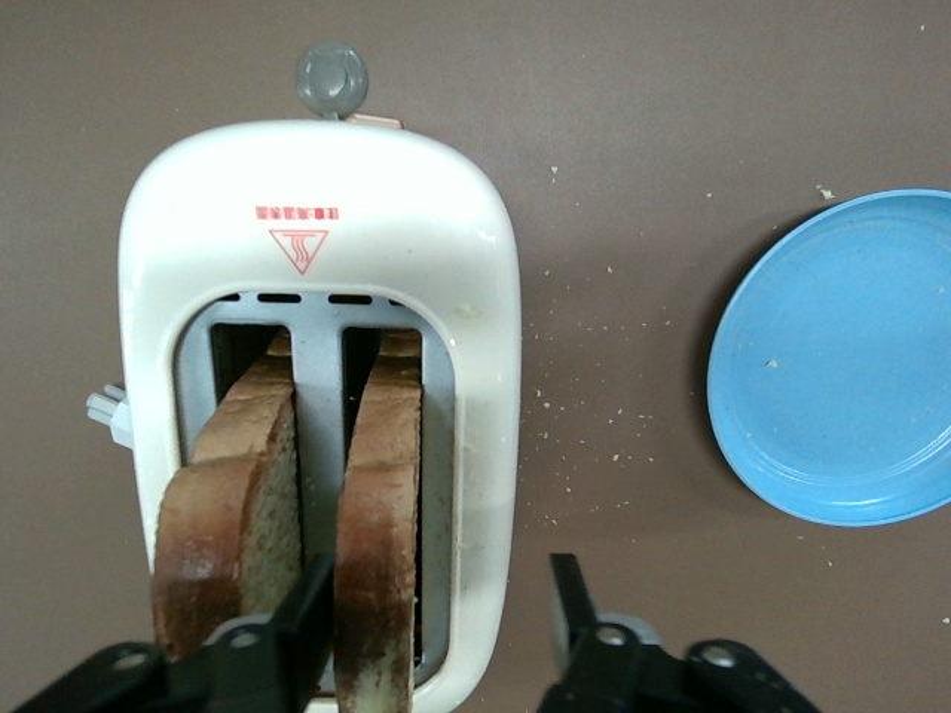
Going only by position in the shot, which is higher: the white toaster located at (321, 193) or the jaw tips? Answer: The white toaster located at (321, 193)
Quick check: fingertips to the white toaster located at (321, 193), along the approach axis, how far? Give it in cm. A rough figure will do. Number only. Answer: 1
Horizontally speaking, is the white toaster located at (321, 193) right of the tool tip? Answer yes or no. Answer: No
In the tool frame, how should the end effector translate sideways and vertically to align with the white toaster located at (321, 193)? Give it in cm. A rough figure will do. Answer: left by 4; up by 11
